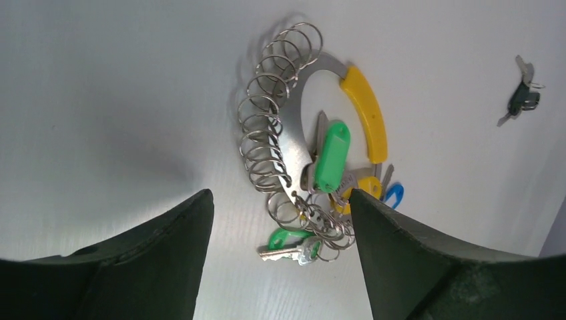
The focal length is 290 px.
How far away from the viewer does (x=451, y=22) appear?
230mm

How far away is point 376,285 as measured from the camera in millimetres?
109

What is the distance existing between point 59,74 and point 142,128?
36 mm

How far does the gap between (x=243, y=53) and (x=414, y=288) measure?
12.7 centimetres

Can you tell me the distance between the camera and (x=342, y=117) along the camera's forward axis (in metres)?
0.197

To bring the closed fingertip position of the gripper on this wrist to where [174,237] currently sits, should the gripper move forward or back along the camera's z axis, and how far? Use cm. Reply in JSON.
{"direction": "back", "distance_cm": 5.4}

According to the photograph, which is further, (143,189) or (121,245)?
(143,189)

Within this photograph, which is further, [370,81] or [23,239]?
[370,81]

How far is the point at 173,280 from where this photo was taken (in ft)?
0.313

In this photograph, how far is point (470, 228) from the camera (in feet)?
1.231

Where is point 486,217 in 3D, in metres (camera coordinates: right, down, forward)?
(0.278, 0.077, 0.395)

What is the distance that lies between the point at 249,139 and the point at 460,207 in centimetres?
29.9

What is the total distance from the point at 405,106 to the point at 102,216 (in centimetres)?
21.8

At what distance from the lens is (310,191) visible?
7.47 inches

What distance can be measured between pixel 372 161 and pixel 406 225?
5.11 inches

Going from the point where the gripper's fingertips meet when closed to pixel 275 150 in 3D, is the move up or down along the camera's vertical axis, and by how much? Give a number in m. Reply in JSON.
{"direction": "up", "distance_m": 0.025}

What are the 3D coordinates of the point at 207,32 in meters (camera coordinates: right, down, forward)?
(-0.037, -0.062, 0.135)

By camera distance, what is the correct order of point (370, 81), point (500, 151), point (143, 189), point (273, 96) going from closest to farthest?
point (143, 189) < point (273, 96) < point (370, 81) < point (500, 151)

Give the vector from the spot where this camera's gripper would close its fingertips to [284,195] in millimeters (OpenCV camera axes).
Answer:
(1, 5, 40)

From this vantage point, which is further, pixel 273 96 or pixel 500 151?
pixel 500 151

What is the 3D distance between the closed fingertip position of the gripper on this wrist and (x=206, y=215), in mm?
38

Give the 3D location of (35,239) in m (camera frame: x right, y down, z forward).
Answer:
(-0.108, 0.033, 0.123)

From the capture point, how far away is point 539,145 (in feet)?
1.392

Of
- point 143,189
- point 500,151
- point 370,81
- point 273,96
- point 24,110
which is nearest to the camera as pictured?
point 24,110

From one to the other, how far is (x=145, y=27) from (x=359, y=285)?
0.867 feet

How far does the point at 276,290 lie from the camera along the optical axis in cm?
21.3

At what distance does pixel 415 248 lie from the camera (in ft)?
0.249
